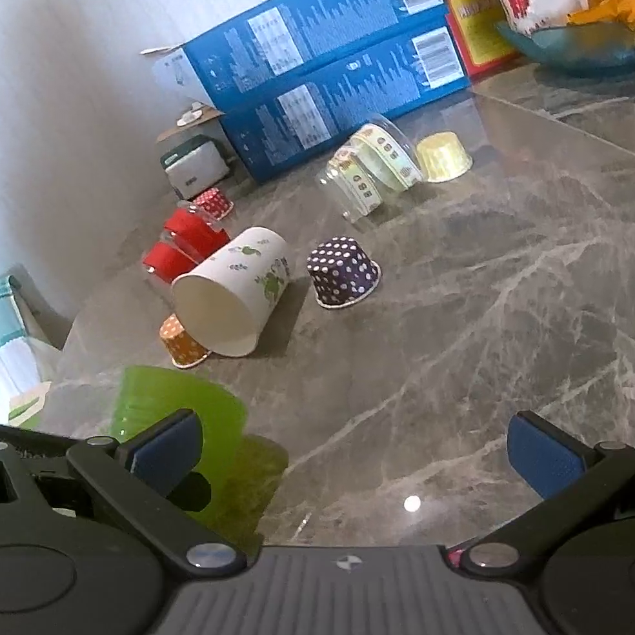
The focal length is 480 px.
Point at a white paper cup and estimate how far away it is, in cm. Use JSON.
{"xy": [226, 299], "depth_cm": 29.8}
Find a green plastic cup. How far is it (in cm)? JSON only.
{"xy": [151, 392], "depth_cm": 21.1}
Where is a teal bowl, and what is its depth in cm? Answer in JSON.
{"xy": [603, 48], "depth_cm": 38.0}
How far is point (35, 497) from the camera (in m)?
0.060
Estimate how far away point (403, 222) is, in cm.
37.1
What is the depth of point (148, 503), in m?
0.068
